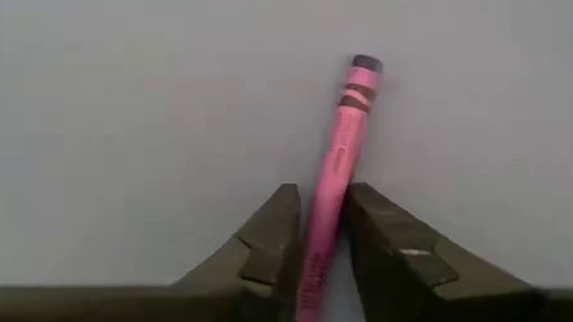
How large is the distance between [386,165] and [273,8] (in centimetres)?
5.2

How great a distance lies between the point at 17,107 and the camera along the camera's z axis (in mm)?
112

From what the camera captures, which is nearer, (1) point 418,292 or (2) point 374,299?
(1) point 418,292

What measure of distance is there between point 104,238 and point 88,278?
0.011 m

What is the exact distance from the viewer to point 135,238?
106mm

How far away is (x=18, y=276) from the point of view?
10.7 cm

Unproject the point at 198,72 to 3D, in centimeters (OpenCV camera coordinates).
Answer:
(-2.4, -2.4, 11.0)

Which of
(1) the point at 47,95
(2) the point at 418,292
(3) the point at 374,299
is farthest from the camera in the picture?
(1) the point at 47,95

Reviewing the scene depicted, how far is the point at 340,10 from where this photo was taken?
0.109 metres

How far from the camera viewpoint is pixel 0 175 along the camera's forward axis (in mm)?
110

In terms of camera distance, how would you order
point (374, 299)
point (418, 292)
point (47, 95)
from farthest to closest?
point (47, 95), point (374, 299), point (418, 292)

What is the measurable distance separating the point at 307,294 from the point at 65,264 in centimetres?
6.3

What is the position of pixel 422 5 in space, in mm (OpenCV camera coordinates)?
(37, -42, 108)

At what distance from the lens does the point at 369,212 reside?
3.48 inches

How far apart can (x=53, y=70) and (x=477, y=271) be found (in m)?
0.114

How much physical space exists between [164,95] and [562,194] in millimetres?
105

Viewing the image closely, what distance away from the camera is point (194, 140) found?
0.355ft

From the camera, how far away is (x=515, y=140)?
10.4cm

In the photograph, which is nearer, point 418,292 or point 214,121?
point 418,292

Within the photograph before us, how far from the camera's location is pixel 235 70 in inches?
4.31

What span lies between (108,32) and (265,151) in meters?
0.056

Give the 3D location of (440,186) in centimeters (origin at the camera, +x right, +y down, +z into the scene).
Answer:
(3.9, 0.6, 10.4)

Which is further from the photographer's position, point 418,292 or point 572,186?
point 572,186
